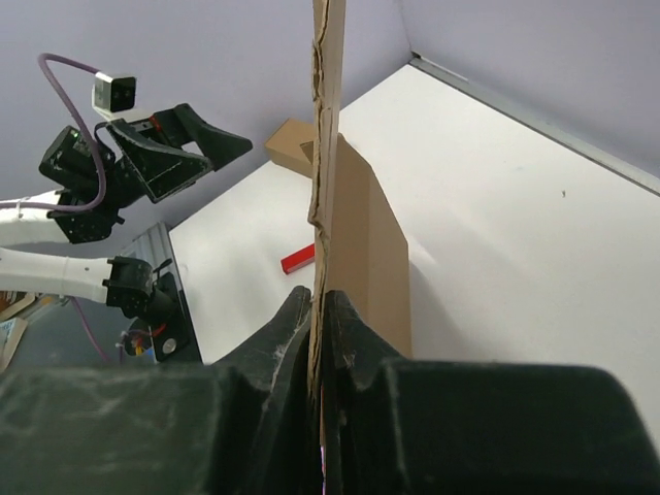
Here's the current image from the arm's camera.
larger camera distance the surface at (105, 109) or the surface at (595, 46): the surface at (595, 46)
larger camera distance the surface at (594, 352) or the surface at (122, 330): the surface at (122, 330)
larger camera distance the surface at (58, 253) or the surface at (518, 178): the surface at (58, 253)
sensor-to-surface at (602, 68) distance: 559 mm
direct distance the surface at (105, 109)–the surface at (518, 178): 599 mm
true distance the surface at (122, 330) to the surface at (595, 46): 949 mm
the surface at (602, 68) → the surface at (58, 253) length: 1111 mm
